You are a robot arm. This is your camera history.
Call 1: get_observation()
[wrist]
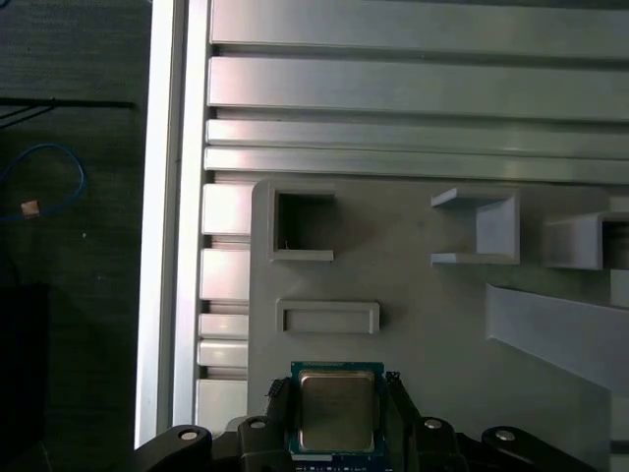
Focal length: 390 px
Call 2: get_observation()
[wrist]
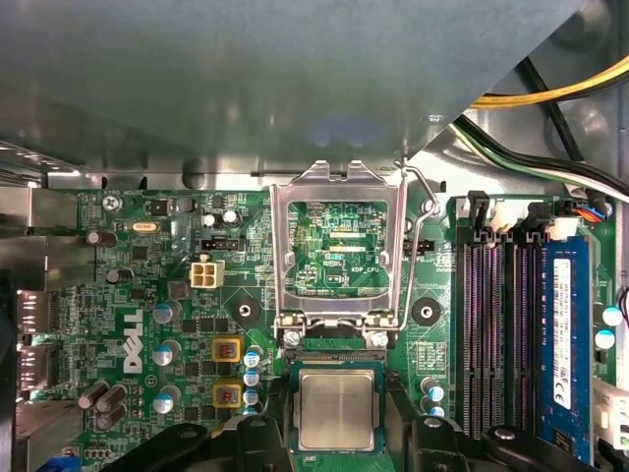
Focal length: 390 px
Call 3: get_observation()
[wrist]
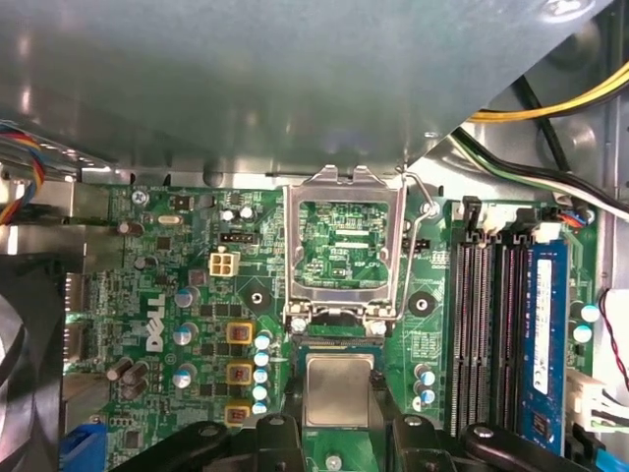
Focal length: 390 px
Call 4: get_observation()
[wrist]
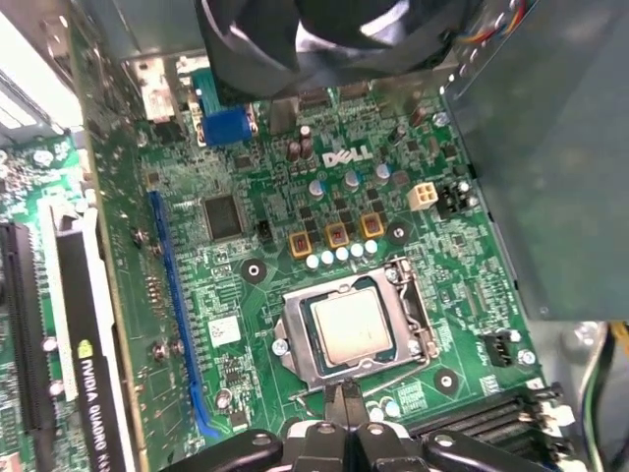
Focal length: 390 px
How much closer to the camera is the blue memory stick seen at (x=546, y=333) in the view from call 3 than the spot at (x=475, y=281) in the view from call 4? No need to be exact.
45 mm.
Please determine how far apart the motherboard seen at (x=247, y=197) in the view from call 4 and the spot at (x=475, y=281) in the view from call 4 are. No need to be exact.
Around 124 mm.
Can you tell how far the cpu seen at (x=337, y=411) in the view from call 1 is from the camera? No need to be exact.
Around 148 mm.
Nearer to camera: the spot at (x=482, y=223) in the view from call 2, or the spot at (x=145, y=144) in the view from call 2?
The spot at (x=145, y=144) in the view from call 2.
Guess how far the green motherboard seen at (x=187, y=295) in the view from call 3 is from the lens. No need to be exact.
Around 171 mm.
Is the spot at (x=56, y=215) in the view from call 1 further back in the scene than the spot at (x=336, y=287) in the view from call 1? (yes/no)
Yes.
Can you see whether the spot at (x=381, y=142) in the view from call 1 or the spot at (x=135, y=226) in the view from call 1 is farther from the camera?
The spot at (x=135, y=226) in the view from call 1.
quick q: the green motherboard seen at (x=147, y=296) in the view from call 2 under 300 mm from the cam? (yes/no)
Yes.
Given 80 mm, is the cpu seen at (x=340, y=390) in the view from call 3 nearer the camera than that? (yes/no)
No.
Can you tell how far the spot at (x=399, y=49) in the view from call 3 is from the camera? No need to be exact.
Around 64 mm.
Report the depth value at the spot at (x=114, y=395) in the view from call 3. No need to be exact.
Around 179 mm.
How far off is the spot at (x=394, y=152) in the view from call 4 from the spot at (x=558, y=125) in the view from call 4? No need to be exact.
Around 77 mm.
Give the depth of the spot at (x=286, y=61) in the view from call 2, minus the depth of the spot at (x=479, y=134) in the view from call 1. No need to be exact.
-175 mm.
